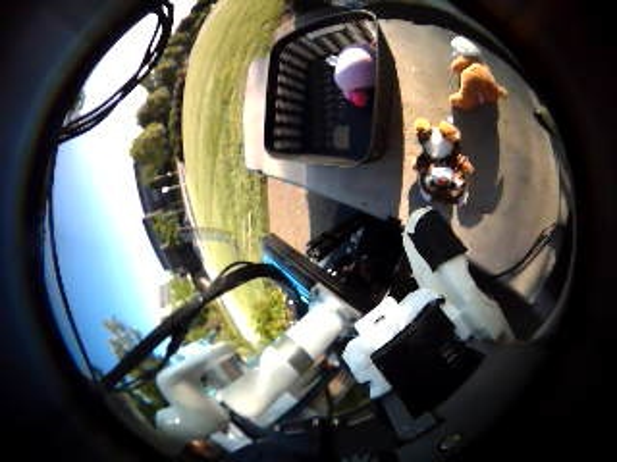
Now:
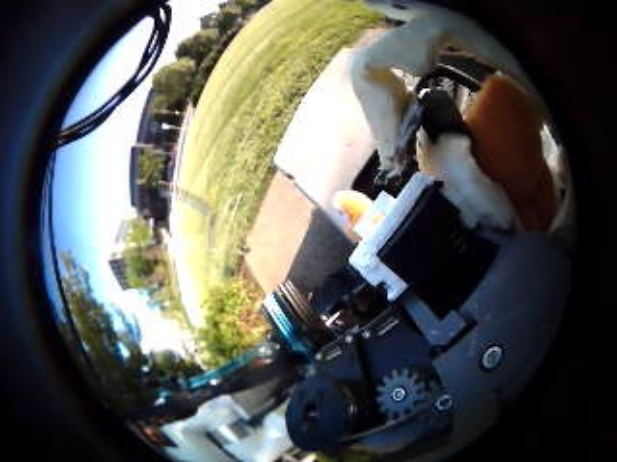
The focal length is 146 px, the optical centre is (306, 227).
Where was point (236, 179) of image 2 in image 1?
[241, 203]
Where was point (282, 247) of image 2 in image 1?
[298, 239]
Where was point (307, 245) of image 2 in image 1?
[315, 227]
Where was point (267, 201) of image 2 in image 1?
[270, 207]
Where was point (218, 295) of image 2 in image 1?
[263, 306]
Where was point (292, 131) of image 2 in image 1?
[247, 140]
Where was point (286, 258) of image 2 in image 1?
[305, 248]
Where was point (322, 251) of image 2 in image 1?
[328, 225]
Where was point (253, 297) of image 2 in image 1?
hidden
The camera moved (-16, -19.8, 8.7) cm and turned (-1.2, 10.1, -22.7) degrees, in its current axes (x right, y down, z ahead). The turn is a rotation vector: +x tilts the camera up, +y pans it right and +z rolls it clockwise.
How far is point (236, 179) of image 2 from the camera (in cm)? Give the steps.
In image 1: (241, 203)
Lens distortion: too large to triangulate
Estimated depth ≈ 202.2 cm
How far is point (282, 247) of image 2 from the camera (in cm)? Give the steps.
In image 1: (298, 239)
Lens distortion: small
Corrected for the turn = (298, 239) rotated by (1.2, -10.1, 22.7) degrees = (269, 227)
Disparity in y = 227 - 247 = -20 px
Pixels from centre = 227 - 227 = 0 px
Depth = (focal length × move down - pixels from centre × move ahead) / disparity = (146 × (-19.8) - 0 × 8.7) / (-20) = (-2890.8 - 0) / (-20) = -2890.8 / (-20) = 144.5 cm
